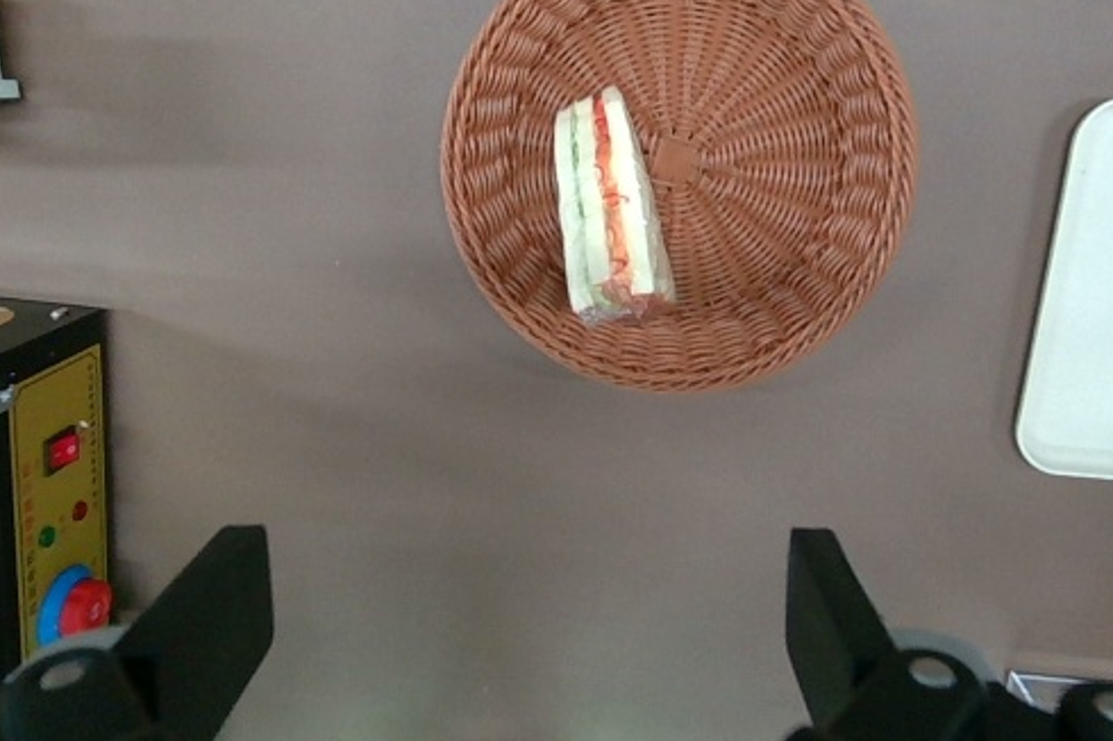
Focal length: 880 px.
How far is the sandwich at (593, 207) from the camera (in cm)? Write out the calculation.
Physical span ~ 5.5 cm
Edges: (560, 214), (652, 197)
Apparent span = sqrt((652 - 560)**2 + (214 - 197)**2) = 94 px
Distance = focal length * physical span / apparent span = 880 * 5.5 / 94 = 51.5 cm
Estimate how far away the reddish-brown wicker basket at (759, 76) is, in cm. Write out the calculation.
Physical span ~ 29.0 cm
Edges: (444, 154), (914, 154)
Apparent span = 914 - 444 = 470 px
Distance = focal length * physical span / apparent span = 880 * 29.0 / 470 = 54.3 cm
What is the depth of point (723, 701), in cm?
68.4
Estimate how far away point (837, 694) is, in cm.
11.6
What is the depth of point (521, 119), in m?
0.586
